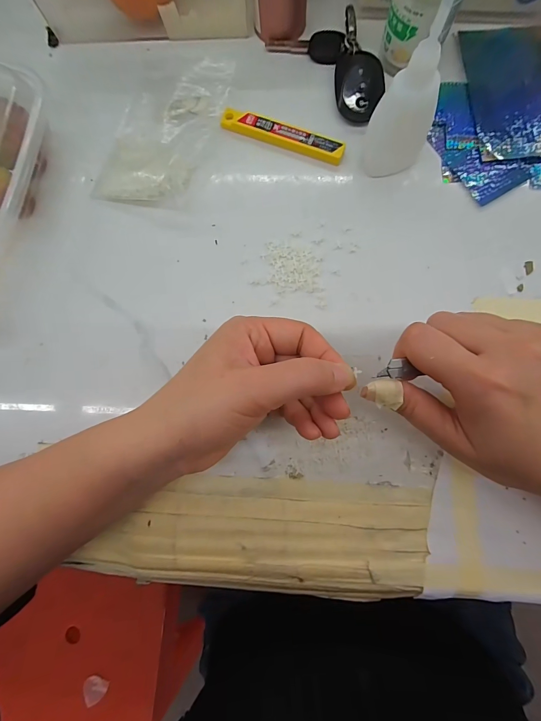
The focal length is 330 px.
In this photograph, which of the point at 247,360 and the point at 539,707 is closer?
the point at 247,360

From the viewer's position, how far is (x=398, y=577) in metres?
0.211

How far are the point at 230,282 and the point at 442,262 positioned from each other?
0.161 metres

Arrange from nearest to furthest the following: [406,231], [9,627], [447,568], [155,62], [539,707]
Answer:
[447,568] < [406,231] < [155,62] < [9,627] < [539,707]

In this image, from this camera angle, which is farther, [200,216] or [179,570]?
[200,216]

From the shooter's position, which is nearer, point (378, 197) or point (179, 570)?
point (179, 570)

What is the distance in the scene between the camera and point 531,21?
0.276 meters

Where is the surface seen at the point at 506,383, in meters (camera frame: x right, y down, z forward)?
(0.108, 0.010, 0.151)

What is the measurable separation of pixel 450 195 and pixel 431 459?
0.200 m

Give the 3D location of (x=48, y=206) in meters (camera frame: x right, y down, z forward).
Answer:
(-0.179, -0.124, 0.267)

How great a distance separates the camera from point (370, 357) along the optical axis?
0.238 m

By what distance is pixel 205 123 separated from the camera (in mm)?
265

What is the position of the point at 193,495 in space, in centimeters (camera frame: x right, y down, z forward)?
(-5.3, 9.3, 22.9)

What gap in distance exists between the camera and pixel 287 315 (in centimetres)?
24.8

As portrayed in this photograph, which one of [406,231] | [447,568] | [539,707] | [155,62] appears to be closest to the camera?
[447,568]

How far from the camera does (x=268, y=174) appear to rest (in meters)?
0.263

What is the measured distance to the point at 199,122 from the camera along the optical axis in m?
0.266

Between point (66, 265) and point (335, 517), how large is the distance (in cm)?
27.0

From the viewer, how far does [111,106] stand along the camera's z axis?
10.95 inches

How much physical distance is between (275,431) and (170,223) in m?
0.180

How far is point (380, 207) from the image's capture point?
0.836ft

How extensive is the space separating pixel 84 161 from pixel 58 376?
0.585 feet

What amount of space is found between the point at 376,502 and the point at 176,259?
22.8 centimetres
